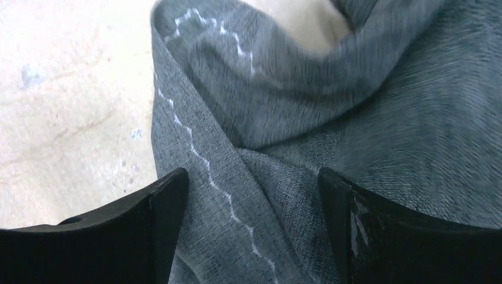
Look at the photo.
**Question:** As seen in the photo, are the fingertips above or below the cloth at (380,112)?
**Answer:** below

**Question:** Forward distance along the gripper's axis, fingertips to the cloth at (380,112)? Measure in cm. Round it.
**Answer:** 3 cm

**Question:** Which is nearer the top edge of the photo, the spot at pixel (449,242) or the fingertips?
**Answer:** the fingertips

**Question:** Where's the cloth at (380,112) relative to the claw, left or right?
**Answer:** right

